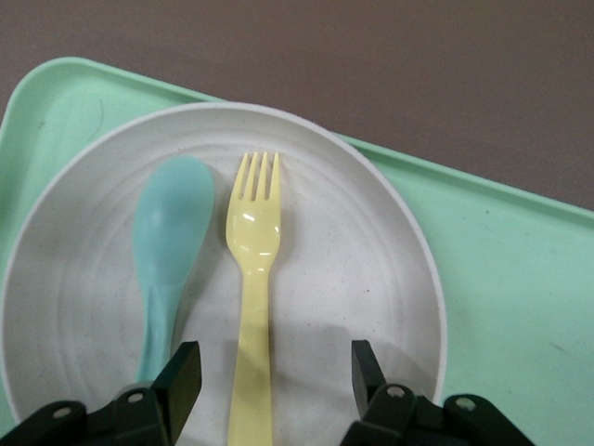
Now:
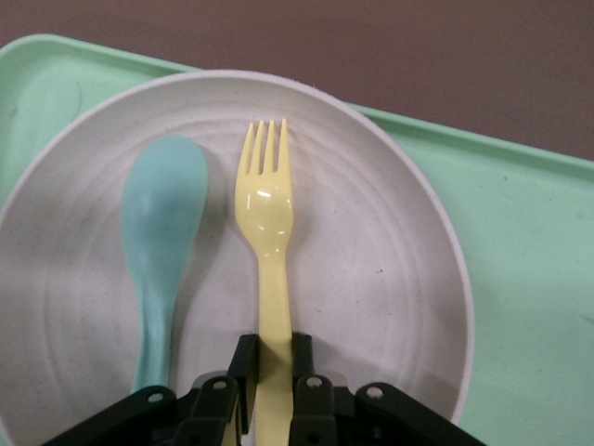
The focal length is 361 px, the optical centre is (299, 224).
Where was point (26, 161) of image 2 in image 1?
[49, 169]
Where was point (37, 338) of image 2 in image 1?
[50, 333]
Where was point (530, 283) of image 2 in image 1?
[505, 311]
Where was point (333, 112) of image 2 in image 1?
[331, 146]
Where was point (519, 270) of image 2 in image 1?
[495, 298]
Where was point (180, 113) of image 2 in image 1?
[193, 137]
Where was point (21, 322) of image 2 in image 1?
[37, 318]
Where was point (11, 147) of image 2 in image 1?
[37, 156]
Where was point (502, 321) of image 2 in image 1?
[477, 343]
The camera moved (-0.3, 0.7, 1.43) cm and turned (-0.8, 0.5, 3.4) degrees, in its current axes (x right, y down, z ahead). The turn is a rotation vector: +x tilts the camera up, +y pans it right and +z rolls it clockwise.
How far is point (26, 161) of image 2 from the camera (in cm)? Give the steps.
In image 1: (49, 169)
Lens distortion: small
With the camera's turn undone = (49, 169) rotated by (0.8, -0.5, -3.4) degrees = (41, 179)
Parallax in y = 179 - 161 = 18 px
Pixels from centre = 179 - 224 = -45 px
Depth = (focal length * move down - pixels from centre * move ahead) / parallax = (361 * 0.7 - (-45) * 1.43) / 18 = (252.7 - (-64.35)) / 18 = 317.05 / 18 = 17.6 cm
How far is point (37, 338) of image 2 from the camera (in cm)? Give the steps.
In image 1: (50, 333)
Lens distortion: small
With the camera's turn undone = (50, 333) rotated by (0.8, -0.5, -3.4) degrees = (53, 343)
Parallax in x = 53 - 37 = 16 px
Pixels from centre = 53 - 299 = -246 px
Depth = (focal length * move right - pixels from centre * move ahead) / parallax = (361 * (-0.3) - (-246) * 1.43) / 16 = (-108.3 - (-351.78)) / 16 = 243.48 / 16 = 15.2 cm
